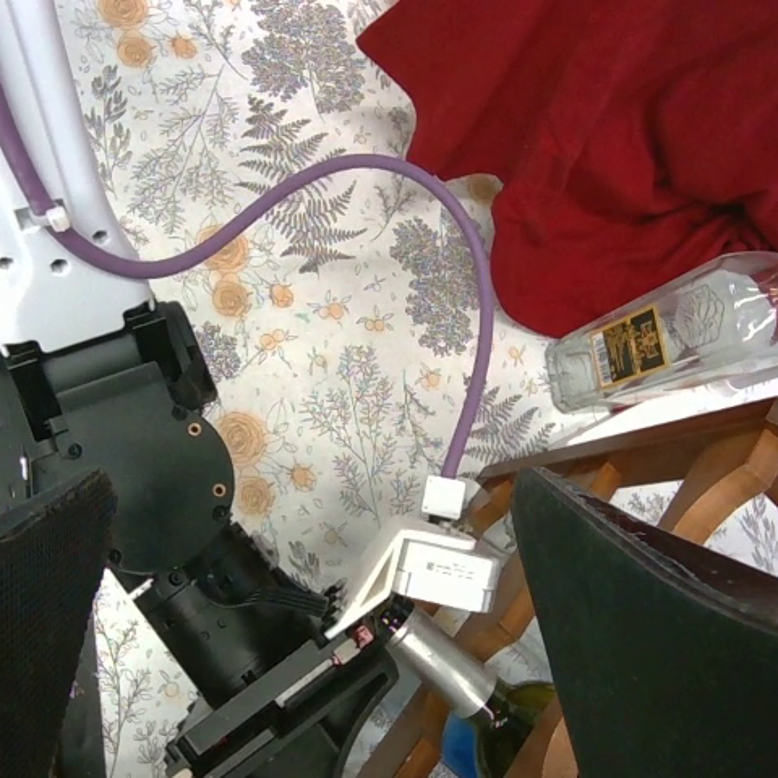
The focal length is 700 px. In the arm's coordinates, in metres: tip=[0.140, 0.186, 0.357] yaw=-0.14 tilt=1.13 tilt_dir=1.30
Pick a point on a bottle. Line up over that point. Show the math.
Bottle: pixel (725, 323)
Spot straight below the gripper: (183, 542)
Gap right in the picture ≈ 0.302 m
Gap up in the picture ≈ 0.125 m
Picture right, in the arm's axes = (cos(yaw), sin(yaw)) = (cos(-0.14), sin(-0.14)) = (0.990, -0.140)
Picture up, in the arm's axes = (-sin(yaw), cos(yaw)) = (0.140, 0.990)
Move = gap right × picture right + gap up × picture up = 0.302 × (0.990, -0.140) + 0.125 × (0.140, 0.990) = (0.316, 0.081) m
Goal = tip + move = (0.140, 0.186) + (0.316, 0.081) = (0.456, 0.267) m
Distance to move = √(0.316² + 0.081²) = 0.326 m
Already lined up (within 0.02 m)? 0.326 ≥ 0.02, so no
